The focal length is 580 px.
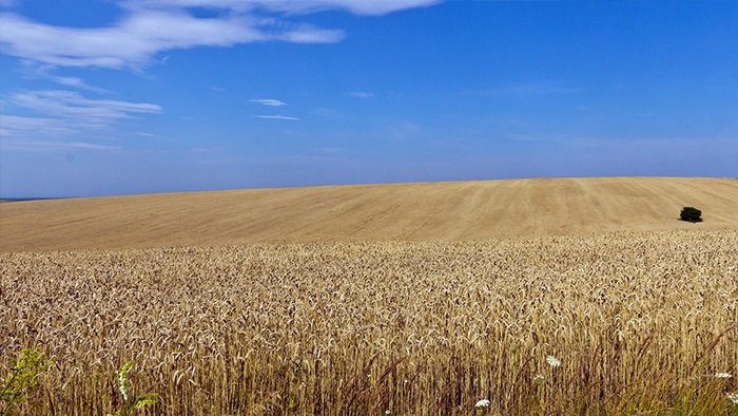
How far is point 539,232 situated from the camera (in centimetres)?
3362

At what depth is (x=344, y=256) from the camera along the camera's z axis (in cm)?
2002

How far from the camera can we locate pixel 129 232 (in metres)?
36.3

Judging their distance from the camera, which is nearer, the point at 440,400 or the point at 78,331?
the point at 440,400

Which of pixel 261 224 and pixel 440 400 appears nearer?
pixel 440 400

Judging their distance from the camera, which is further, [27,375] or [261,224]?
[261,224]

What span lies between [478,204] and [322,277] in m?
34.3

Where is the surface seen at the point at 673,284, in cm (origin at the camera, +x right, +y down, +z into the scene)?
(465, 117, 889)

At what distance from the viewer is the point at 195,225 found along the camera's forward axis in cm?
3906

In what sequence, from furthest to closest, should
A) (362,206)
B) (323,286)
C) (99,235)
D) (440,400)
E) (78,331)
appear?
(362,206)
(99,235)
(323,286)
(78,331)
(440,400)

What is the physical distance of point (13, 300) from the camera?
9.71m

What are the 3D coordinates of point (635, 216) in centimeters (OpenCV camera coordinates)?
(1785, 60, 3903)

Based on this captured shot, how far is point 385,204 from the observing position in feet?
155

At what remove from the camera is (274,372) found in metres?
5.45

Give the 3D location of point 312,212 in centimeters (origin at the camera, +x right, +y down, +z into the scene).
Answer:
(-428, 36, 4412)

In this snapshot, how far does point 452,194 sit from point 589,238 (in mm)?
25991

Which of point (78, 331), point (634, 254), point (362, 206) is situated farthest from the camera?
point (362, 206)

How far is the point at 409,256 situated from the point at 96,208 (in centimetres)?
3796

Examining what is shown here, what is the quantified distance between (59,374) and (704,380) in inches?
241

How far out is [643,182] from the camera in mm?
57750

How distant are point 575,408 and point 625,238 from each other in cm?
2107

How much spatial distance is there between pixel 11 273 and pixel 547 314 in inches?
573

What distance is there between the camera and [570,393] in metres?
5.38
